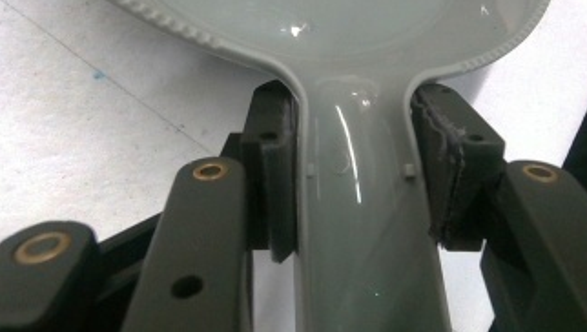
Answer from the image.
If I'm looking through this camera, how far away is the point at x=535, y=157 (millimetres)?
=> roughly 153 mm
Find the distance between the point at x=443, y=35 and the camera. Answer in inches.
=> roughly 5.1 in
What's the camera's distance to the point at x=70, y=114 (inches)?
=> roughly 4.8 in
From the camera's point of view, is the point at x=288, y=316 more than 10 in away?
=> no
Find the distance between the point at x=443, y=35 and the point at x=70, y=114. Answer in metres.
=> roughly 0.122 m
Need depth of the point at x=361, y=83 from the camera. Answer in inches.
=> roughly 4.2 in
